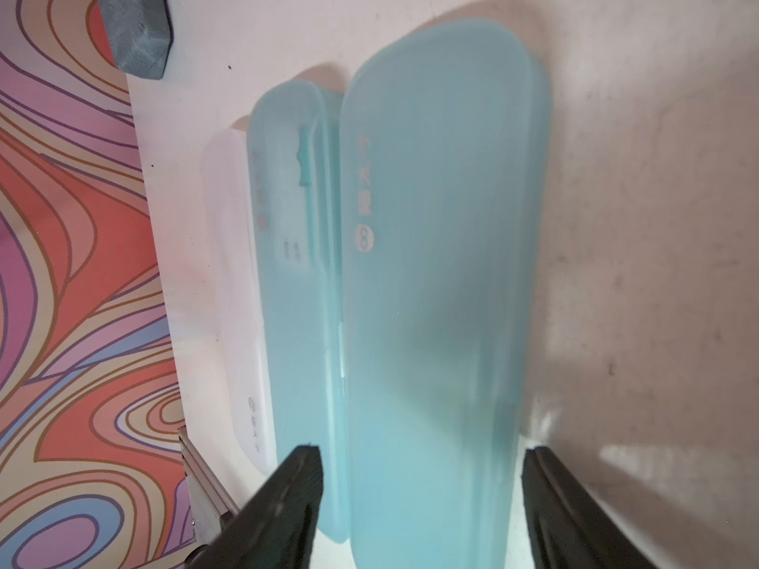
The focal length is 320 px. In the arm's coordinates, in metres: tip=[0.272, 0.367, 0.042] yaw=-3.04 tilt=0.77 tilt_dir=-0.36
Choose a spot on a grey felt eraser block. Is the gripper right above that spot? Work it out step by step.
Grey felt eraser block: pixel (137, 24)
Where the gripper would land: (470, 431)
Gap right in the picture ~ -0.308 m
Gap up in the picture ~ 0.219 m
Picture right, in the arm's axes = (cos(yaw), sin(yaw)) = (cos(-3.04), sin(-3.04)) = (-0.995, -0.101)
Picture up, in the arm's axes = (-sin(yaw), cos(yaw)) = (0.101, -0.995)
Move = gap right * picture right + gap up * picture up = -0.308 * (-0.995, -0.101) + 0.219 * (0.101, -0.995) = (0.329, -0.187) m
Goal = tip + move = (0.272, 0.367) + (0.329, -0.187) = (0.601, 0.180) m
Length of the move = sqrt(0.329**2 + (-0.187)**2) = 0.378 m
Lined up (within 0.02 m)? 0.378 >= 0.02, so no
